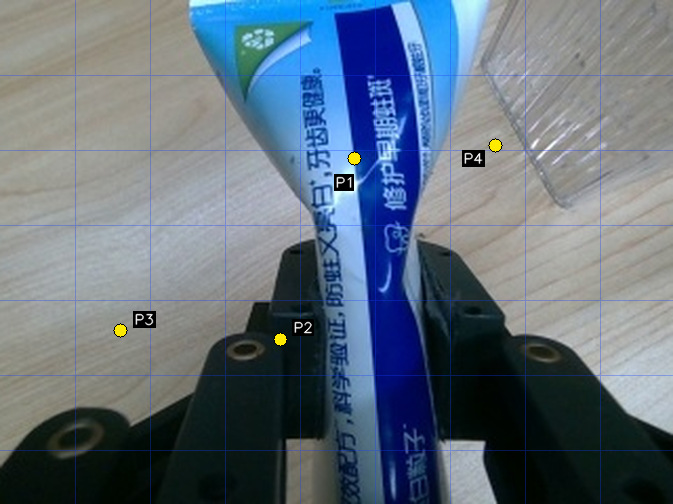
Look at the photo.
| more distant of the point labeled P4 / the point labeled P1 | the point labeled P4 |
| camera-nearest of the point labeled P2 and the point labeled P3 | the point labeled P2 |
